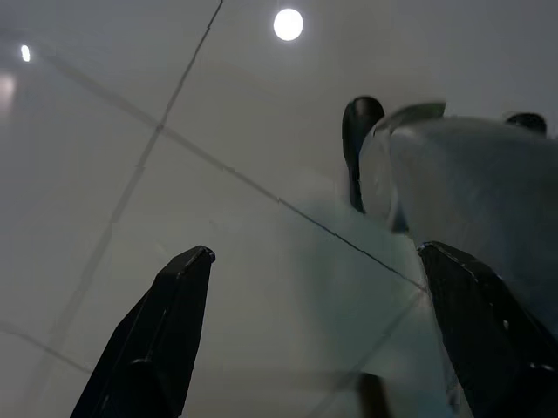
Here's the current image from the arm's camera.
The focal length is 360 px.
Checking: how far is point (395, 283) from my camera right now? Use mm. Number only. 623
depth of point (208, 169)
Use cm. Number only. 59.9
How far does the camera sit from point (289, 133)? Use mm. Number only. 594
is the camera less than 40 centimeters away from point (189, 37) No.
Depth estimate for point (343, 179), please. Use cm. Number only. 60.8
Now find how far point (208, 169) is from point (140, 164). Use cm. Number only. 11.7
